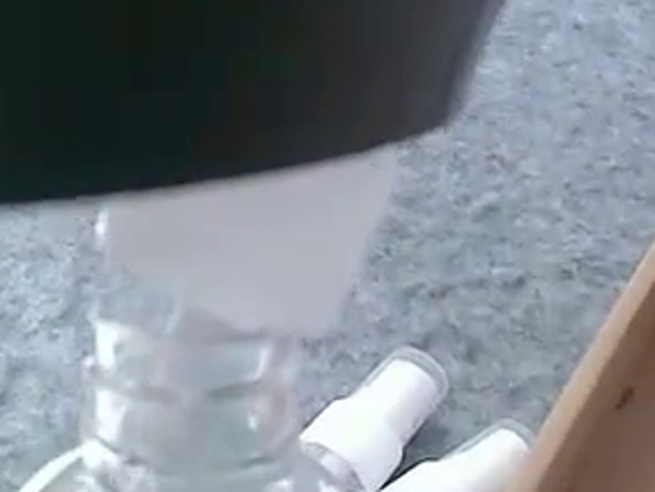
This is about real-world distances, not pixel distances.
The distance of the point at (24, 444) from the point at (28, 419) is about 0.8 centimeters.
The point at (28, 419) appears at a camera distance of 26.7 centimeters.
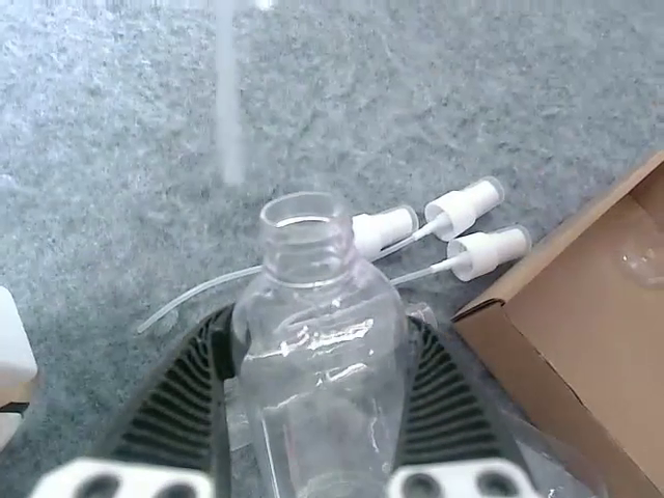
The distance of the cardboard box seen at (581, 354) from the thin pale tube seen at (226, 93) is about 25.1 centimeters.
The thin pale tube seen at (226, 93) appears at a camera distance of 26.5 centimeters.
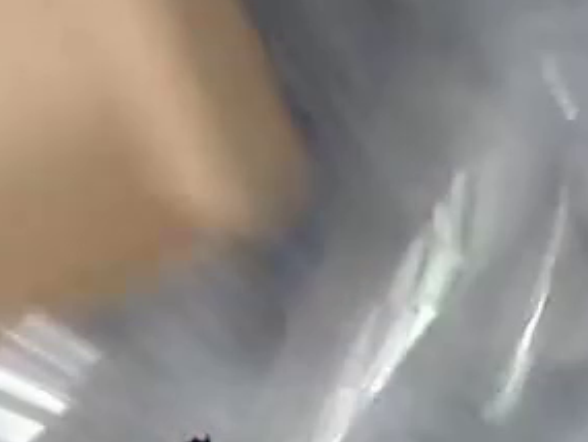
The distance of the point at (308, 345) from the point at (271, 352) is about 0.6 centimeters.
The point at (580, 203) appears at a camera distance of 13.8 centimeters.
